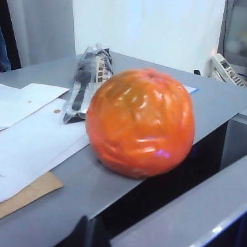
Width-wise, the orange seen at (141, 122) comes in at 7.4 centimeters.
